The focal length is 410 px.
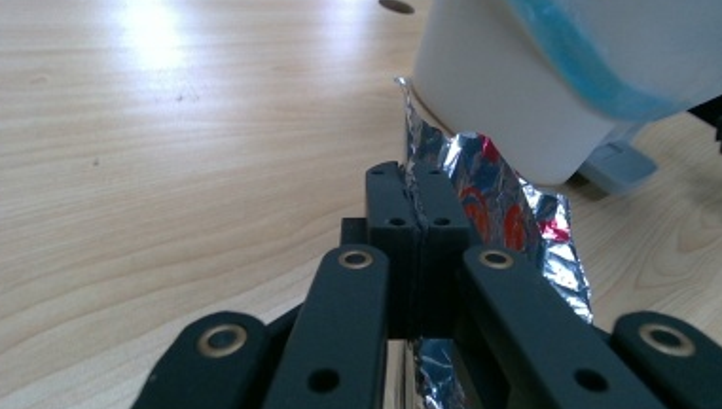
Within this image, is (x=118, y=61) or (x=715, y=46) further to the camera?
(x=118, y=61)

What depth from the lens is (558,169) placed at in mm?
294

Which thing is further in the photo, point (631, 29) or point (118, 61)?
point (118, 61)

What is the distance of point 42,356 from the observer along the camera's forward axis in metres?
0.158

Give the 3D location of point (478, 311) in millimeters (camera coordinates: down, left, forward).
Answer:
(18, -20, 70)

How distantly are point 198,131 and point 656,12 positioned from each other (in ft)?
0.875

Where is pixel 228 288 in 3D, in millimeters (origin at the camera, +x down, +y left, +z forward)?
(39, 62, 194)

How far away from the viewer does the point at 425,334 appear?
0.087m

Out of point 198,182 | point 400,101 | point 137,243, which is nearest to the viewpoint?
point 137,243

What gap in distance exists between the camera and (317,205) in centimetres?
24.4

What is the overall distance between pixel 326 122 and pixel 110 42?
0.576 feet

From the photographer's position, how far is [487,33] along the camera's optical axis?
0.896 feet

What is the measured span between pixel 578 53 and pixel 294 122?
0.615ft

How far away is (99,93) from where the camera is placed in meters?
0.270

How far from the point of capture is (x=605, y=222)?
0.974 feet

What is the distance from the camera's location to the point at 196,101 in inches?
11.28

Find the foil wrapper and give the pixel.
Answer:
[505,203]

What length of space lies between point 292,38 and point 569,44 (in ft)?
0.821
